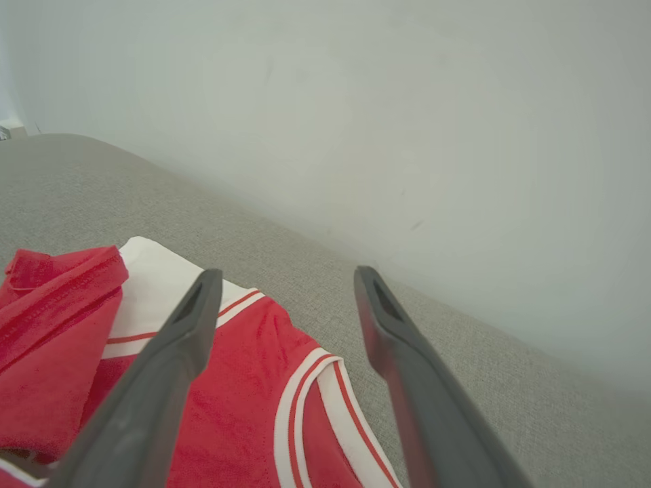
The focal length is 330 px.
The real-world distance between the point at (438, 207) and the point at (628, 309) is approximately 25.1 centimetres.
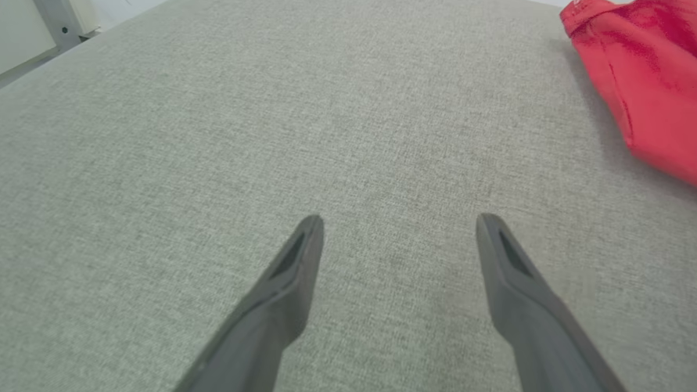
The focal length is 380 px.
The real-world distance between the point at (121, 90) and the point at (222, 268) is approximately 15.3 centimetres.
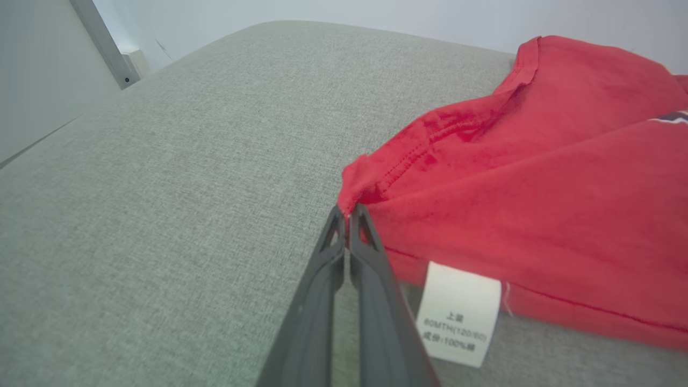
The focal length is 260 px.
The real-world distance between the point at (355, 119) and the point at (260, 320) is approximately 13.9 centimetres.
